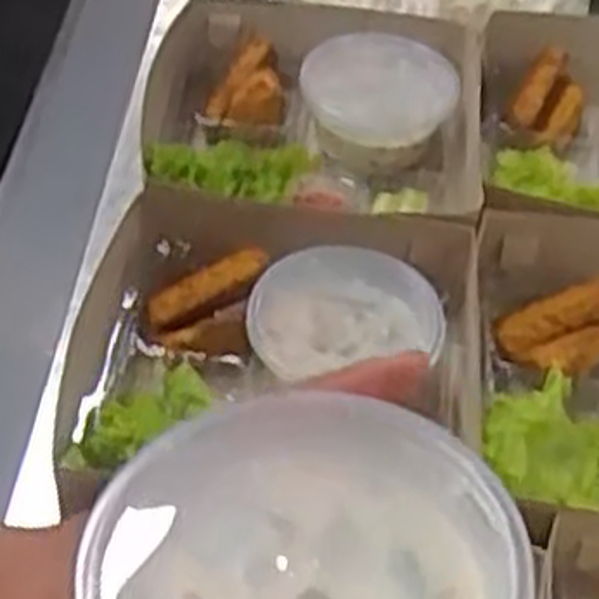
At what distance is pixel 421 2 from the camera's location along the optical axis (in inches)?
35.45

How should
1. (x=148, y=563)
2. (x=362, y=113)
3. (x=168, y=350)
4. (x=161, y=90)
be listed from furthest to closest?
(x=161, y=90) → (x=362, y=113) → (x=168, y=350) → (x=148, y=563)

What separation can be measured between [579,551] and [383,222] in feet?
0.77

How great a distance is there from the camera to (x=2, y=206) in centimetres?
250.0

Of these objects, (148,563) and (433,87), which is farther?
(433,87)

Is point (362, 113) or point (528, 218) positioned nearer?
point (528, 218)

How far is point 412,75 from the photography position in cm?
83.5

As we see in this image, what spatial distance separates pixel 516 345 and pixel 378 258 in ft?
0.32

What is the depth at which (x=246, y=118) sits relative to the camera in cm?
87.6

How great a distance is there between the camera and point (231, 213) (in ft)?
2.37

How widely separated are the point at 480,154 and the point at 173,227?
223 mm

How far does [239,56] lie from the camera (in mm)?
885

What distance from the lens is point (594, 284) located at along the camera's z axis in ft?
2.30

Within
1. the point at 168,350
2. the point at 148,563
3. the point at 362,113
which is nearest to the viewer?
the point at 148,563

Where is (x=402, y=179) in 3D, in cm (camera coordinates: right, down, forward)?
(6.9, -8.0, 81.7)

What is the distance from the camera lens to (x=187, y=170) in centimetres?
75.4

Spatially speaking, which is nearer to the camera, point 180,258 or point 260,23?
point 180,258

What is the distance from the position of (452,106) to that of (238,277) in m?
0.21

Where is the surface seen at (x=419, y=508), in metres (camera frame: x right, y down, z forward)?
(0.031, 0.053, 0.313)

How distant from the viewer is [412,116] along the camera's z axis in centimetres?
81.3

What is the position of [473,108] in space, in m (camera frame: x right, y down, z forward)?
(0.117, -0.129, 0.825)

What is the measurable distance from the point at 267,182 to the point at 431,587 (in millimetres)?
484

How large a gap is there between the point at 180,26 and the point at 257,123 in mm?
111
